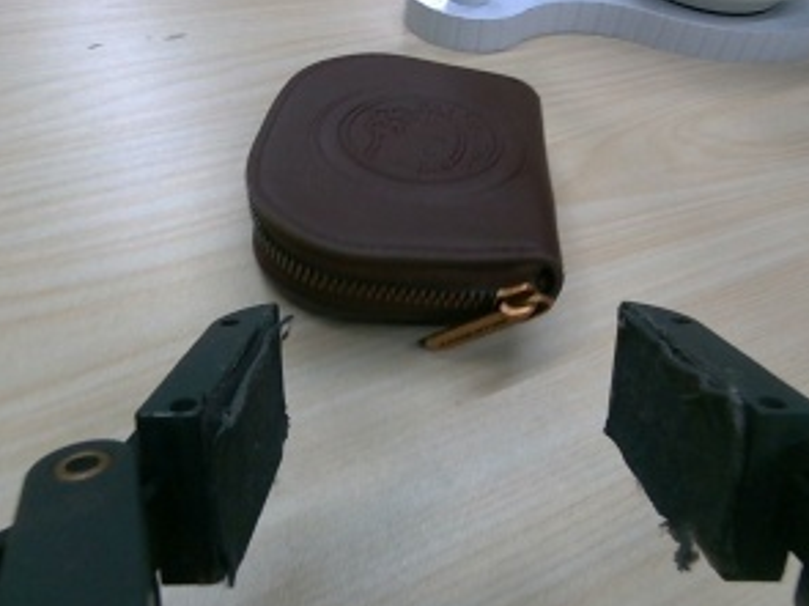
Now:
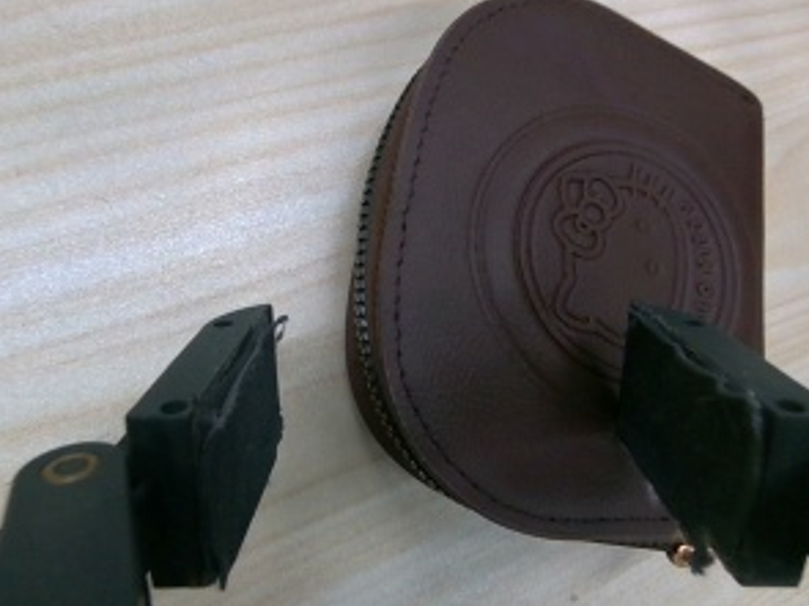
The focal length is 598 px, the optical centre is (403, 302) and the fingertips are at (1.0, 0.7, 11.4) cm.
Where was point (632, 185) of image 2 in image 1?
[424, 109]
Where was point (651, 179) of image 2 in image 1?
[440, 107]
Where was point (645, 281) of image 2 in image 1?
[437, 143]
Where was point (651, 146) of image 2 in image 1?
[439, 95]
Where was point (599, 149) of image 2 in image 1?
[398, 97]
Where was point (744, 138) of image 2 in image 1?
[516, 95]
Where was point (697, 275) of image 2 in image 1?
[476, 142]
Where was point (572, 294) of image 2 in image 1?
[387, 153]
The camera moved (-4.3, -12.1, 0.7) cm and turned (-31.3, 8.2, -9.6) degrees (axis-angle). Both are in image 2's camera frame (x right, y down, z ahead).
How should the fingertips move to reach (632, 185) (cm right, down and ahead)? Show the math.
Same point in image 1: (424, 109)
Lens distortion: small
With the camera's turn undone = (424, 109) rotated by (31.3, -8.2, 9.6) degrees = (409, -387)
Disparity in y = -387 - 185 = -572 px
Pixels from centre = -387 - 302 = -689 px
Depth = (focal length * move down - pixels from centre * move ahead) / disparity = (598 * (-12.1) - (-689) * 0.7) / (-572) = (-7235.8 - (-482.3)) / (-572) = -6753.5 / (-572) = 11.8 cm
Right of the camera = (x - centre x) * depth / focal length = (632 - 403) * 11.8 / 598 = 4.5 cm
Down from the camera = (y - centre y) * depth / focal length = (185 - 302) * 11.8 / 598 = -2.3 cm
From the fingertips = (right, down, depth) - fingertips = (4.5, -2.3, 11.8) - (1.0, 0.7, 11.4) = (3.5, -3.0, 0.4) cm
Between the fingers? no
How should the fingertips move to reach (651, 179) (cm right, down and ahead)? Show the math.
Same point in image 1: (440, 107)
Lens distortion: small
With the camera's turn undone = (440, 107) rotated by (31.3, -8.2, 9.6) degrees = (432, -384)
Disparity in y = -384 - 179 = -563 px
Pixels from centre = -384 - 302 = -686 px
Depth = (focal length * move down - pixels from centre * move ahead) / disparity = (598 * (-12.1) - (-686) * 0.7) / (-563) = (-7235.8 - (-480.2)) / (-563) = -6755.6 / (-563) = 12.0 cm
Right of the camera = (x - centre x) * depth / focal length = (651 - 403) * 12.0 / 598 = 5.0 cm
Down from the camera = (y - centre y) * depth / focal length = (179 - 302) * 12.0 / 598 = -2.5 cm
From the fingertips = (right, down, depth) - fingertips = (5.0, -2.5, 12.0) - (1.0, 0.7, 11.4) = (4.0, -3.2, 0.6) cm
Between the fingers? no
